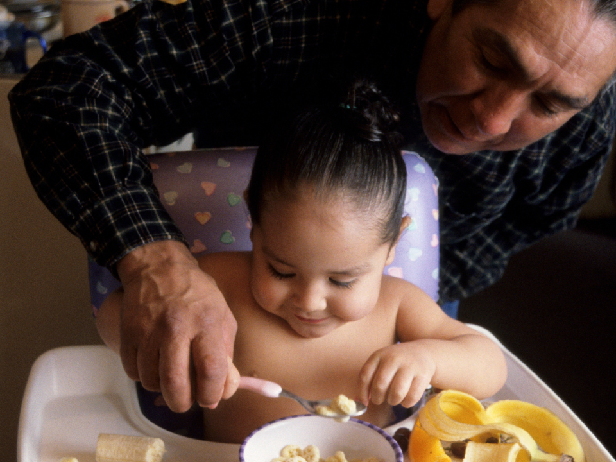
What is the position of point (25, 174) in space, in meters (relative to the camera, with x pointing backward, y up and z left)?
(-1.38, 0.11, 0.54)

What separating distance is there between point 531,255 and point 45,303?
1.90m

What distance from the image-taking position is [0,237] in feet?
4.56

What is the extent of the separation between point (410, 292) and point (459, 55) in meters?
0.34

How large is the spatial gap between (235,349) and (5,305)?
0.65 metres

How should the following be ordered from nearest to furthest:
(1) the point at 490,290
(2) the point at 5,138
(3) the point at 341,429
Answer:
(3) the point at 341,429 < (2) the point at 5,138 < (1) the point at 490,290

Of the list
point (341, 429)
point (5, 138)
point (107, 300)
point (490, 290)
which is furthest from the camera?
point (490, 290)

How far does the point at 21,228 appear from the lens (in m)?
1.40

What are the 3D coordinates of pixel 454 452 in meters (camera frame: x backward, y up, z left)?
(-0.78, -0.25, -0.16)

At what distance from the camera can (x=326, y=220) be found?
2.70ft

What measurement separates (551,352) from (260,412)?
1377 mm

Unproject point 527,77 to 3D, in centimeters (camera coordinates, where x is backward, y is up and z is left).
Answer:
(-90, 20, -28)

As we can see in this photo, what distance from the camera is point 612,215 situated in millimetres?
3123

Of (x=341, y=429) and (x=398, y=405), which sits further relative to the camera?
(x=398, y=405)

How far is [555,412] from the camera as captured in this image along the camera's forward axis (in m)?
0.84

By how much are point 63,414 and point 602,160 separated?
3.35 ft

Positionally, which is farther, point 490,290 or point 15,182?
point 490,290

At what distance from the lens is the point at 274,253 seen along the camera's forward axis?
843mm

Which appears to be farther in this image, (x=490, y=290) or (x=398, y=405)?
(x=490, y=290)

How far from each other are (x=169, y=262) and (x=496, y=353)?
1.43ft

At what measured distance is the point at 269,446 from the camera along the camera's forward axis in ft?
2.53

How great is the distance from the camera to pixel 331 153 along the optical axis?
0.85 m

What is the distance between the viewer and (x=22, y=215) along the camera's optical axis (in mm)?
1395
